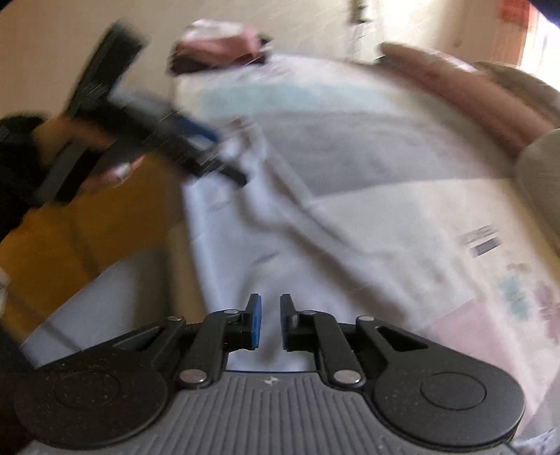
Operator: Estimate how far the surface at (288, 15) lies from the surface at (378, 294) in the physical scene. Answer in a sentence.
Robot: The surface at (288, 15) lies at a distance from the surface at (378, 294) of about 165.2cm.
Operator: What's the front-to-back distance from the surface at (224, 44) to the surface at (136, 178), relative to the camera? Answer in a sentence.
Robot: The surface at (136, 178) sits deeper in the scene than the surface at (224, 44), by 47.4cm.
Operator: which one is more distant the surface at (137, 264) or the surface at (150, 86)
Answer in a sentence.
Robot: When the surface at (137, 264) and the surface at (150, 86) are compared by camera distance, the farther is the surface at (150, 86).
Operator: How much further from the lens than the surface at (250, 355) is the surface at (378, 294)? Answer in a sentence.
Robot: The difference in camera distance, the surface at (378, 294) minus the surface at (250, 355), is 3.1cm.
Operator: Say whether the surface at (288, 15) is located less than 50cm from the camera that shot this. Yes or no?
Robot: no
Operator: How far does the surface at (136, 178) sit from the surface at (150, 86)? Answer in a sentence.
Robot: A straight line from the surface at (150, 86) to the surface at (136, 178) would be 65.1cm long.
